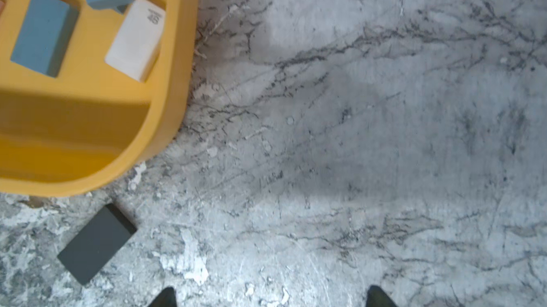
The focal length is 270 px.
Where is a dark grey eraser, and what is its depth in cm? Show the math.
Pixel: (96, 249)
Opposite edges: (81, 229), (112, 257)
Apparent size = sqrt((112 - 81)^2 + (257 - 229)^2) = 42 px
Physical size: about 2.6 cm
Depth = focal length * physical size / apparent size = 270 * 2.6 / 42 = 16.7 cm
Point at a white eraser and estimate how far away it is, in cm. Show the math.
Pixel: (136, 38)
Opposite edges: (123, 73), (156, 5)
Apparent size = sqrt((156 - 123)^2 + (73 - 5)^2) = 76 px
Physical size: about 4.5 cm
Depth = focal length * physical size / apparent size = 270 * 4.5 / 76 = 16.0 cm
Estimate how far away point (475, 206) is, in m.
0.181
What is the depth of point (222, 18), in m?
0.183
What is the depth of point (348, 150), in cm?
18.2
